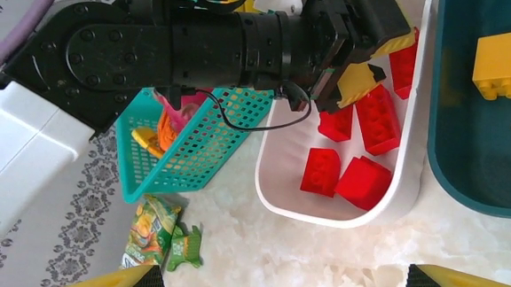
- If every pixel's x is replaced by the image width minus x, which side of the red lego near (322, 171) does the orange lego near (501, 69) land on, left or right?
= left
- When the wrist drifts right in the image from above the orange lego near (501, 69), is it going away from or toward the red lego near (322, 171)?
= away from
